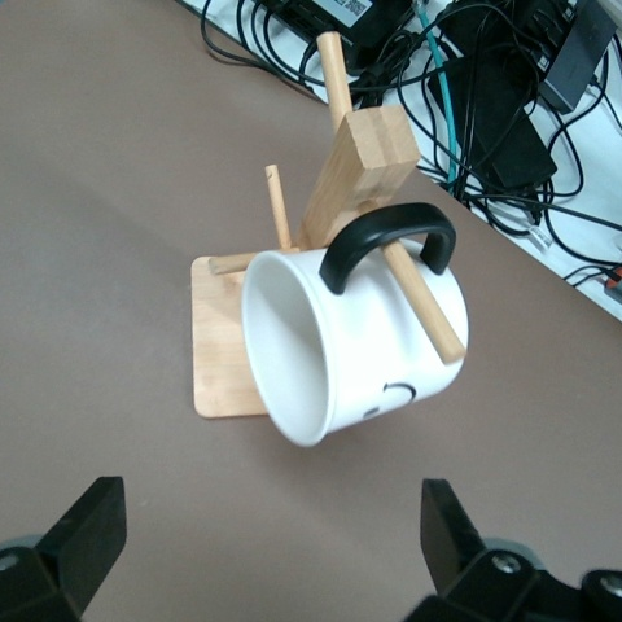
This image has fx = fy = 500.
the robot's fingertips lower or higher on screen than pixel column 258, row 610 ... higher
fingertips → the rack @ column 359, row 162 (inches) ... 5
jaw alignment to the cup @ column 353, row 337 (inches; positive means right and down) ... [1, -2]
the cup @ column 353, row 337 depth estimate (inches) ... 8
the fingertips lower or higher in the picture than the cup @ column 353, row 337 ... lower
